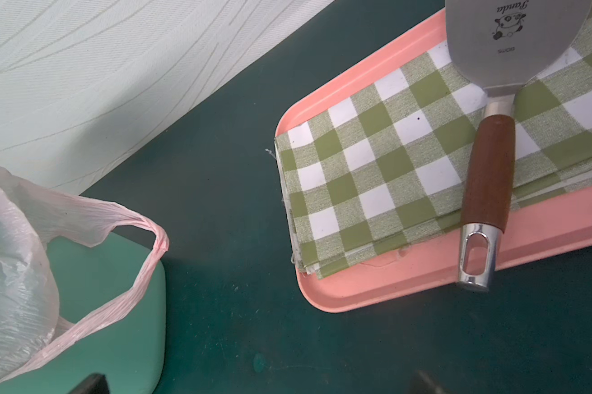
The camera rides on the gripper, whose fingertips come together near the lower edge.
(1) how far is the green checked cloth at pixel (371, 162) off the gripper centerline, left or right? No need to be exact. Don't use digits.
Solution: ten centimetres to the right
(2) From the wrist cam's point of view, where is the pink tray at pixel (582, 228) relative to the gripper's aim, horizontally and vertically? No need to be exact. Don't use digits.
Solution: nineteen centimetres to the right, one centimetre up
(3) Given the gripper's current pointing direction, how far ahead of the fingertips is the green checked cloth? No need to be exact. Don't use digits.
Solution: twenty centimetres
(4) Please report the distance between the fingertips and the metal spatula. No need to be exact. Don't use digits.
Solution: thirty centimetres
